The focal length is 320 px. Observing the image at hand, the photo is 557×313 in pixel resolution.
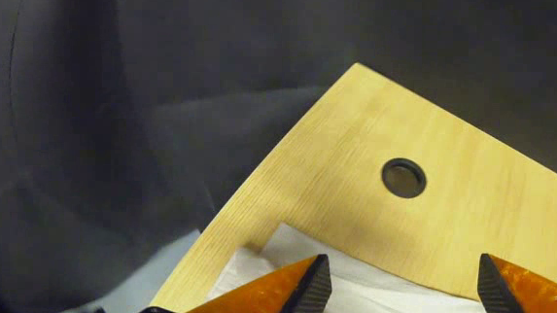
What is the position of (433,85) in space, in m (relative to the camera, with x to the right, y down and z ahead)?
(0.184, -0.100, 0.334)

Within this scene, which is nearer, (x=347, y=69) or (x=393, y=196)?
(x=393, y=196)

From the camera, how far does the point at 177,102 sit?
0.43 meters

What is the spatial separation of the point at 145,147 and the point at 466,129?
19.52 inches

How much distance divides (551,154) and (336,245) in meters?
0.31

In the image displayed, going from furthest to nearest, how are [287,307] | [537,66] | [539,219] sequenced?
[539,219] → [537,66] → [287,307]

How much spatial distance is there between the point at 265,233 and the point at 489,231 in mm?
242

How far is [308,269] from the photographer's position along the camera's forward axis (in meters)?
0.14

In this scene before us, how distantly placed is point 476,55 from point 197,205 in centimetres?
62.3

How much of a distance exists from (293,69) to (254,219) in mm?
231

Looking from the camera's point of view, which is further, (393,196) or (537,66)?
(393,196)

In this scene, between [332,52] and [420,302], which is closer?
[420,302]

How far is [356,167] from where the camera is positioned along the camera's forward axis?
13.16 inches

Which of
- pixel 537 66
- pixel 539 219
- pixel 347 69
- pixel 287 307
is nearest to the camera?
pixel 287 307

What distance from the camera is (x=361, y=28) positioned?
12.74 inches

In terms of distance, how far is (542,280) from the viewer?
0.270 ft

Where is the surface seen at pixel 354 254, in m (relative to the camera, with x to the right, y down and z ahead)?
(0.066, 0.108, 0.282)

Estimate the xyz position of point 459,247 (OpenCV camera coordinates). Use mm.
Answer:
(180, 115, 274)

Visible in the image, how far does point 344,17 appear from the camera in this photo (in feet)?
1.04

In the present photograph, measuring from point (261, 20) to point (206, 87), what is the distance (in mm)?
133

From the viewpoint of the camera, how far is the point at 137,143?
18.93 inches

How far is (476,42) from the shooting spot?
9.31 inches

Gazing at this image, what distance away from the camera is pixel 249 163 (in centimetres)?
56.0
